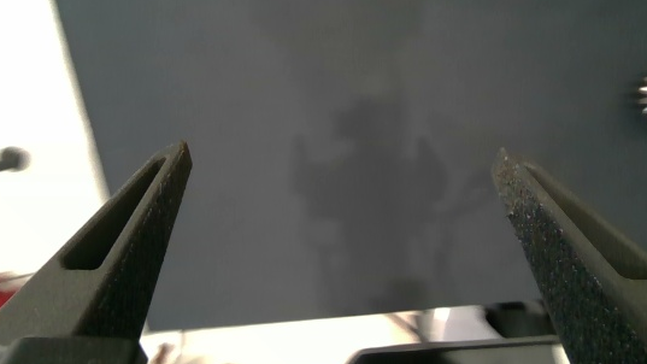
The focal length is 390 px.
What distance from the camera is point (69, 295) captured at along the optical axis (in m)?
0.07

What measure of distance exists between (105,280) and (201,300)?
349 mm

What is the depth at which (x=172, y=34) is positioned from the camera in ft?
1.11

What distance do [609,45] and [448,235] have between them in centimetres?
19.4

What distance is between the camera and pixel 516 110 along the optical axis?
1.056 feet

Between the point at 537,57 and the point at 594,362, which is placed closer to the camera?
the point at 594,362

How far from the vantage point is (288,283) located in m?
0.38

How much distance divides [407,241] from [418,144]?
89 millimetres

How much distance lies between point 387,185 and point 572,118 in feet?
0.52

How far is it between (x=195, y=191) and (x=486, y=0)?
30.0 cm

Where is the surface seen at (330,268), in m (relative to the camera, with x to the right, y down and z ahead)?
(0.007, 0.081, 0.373)

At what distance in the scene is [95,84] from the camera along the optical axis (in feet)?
1.18

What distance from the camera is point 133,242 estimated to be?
82mm

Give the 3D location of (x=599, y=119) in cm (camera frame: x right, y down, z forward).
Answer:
(22.0, -5.0, 31.6)

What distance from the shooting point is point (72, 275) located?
72mm

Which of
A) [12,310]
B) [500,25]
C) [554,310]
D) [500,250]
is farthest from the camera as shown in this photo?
[500,250]

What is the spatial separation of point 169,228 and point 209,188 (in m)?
0.27

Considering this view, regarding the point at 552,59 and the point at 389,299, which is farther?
the point at 389,299

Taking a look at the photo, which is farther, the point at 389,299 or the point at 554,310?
the point at 389,299

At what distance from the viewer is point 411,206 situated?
1.151ft

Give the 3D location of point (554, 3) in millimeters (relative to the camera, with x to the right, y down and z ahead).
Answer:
(179, -138, 302)

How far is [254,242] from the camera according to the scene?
0.38 metres

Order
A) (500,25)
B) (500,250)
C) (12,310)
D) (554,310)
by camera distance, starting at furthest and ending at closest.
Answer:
(500,250), (500,25), (554,310), (12,310)
